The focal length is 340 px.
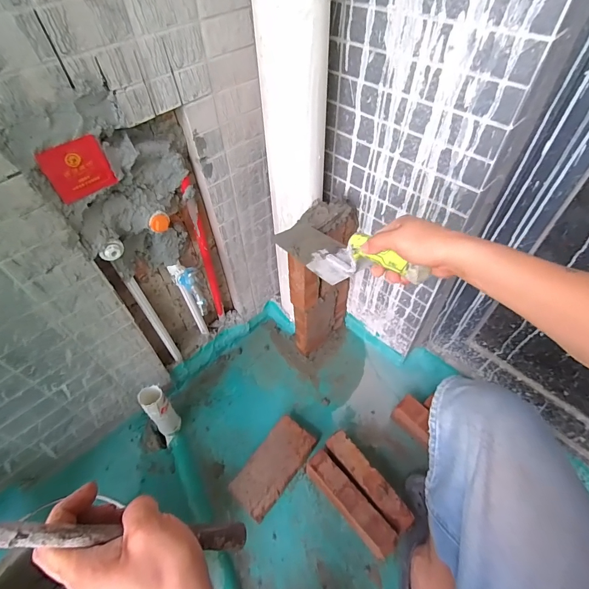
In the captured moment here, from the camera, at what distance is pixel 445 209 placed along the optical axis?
1.949 ft

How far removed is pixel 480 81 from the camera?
445 mm

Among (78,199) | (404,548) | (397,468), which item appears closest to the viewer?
(78,199)

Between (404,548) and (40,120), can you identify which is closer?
(40,120)

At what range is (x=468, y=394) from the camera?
503 mm

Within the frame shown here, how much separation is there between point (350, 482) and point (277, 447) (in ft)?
0.62

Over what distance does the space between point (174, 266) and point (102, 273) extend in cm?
15.1

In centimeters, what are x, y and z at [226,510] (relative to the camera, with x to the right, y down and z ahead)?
(-15.6, 49.2, 78.7)

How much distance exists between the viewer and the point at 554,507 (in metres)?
0.41

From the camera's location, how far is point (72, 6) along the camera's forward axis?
37.3 cm

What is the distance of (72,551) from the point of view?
25.0cm

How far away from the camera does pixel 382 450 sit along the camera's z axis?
2.867ft

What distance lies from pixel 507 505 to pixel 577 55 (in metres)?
0.54

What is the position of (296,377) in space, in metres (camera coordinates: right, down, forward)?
(0.004, 0.235, 0.982)

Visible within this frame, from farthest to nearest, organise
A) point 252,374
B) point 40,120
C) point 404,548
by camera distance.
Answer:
point 252,374 > point 404,548 > point 40,120

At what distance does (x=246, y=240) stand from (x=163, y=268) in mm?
202

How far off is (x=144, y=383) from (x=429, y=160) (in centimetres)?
78.8

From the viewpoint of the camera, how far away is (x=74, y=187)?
1.585 ft

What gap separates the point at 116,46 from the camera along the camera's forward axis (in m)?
0.42

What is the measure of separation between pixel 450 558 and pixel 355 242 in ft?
1.44

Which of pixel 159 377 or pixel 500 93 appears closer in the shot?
pixel 500 93

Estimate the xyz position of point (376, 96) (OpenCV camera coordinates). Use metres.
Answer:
(0.137, -0.330, 0.563)

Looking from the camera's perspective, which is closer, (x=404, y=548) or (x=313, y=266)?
(x=313, y=266)
